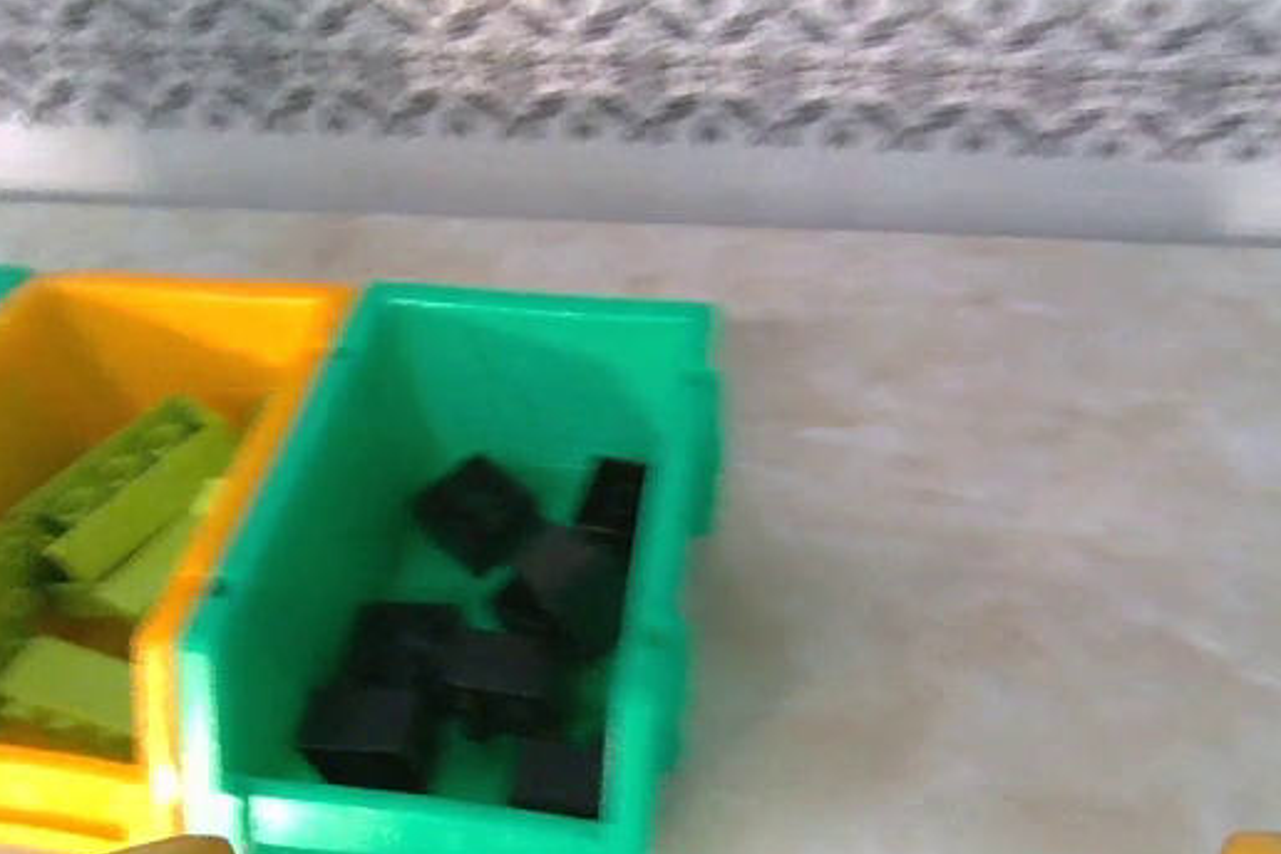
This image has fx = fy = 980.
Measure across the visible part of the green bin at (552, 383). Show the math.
Actual size ≈ 12.2 cm
Edges: (225, 558), (686, 620)
Size in the image = √((686 − 225)² + (620 − 558)²) = 465 px
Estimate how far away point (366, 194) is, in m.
0.490
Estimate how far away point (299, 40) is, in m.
0.431
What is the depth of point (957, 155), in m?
0.441
